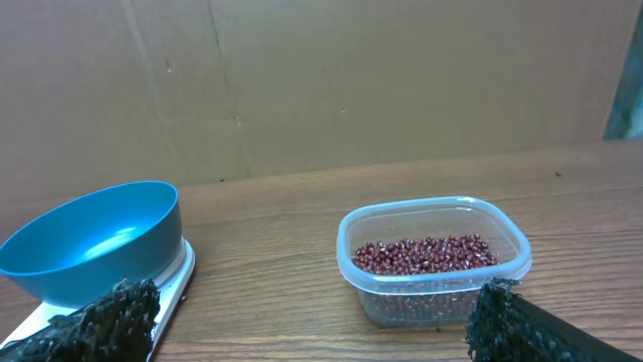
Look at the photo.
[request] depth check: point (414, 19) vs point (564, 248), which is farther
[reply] Point (414, 19)
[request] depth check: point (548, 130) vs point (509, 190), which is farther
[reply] Point (548, 130)
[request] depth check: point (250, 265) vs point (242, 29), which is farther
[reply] Point (242, 29)
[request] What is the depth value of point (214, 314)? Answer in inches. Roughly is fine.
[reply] 13 inches
